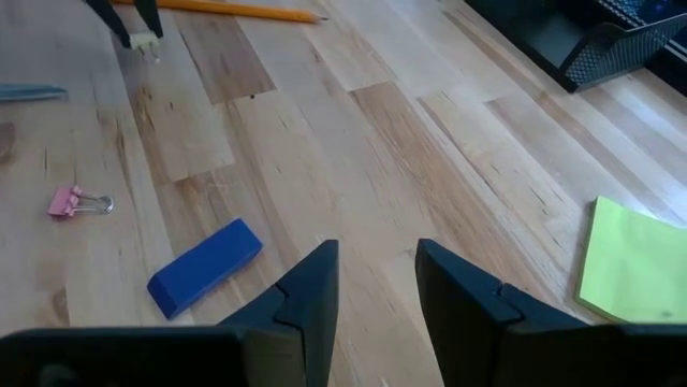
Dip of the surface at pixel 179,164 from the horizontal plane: 0 degrees
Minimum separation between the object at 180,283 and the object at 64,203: 1.9 in
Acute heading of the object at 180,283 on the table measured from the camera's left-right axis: 44 degrees
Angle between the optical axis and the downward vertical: 34 degrees
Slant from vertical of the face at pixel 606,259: 88 degrees
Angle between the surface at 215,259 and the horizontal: 1 degree
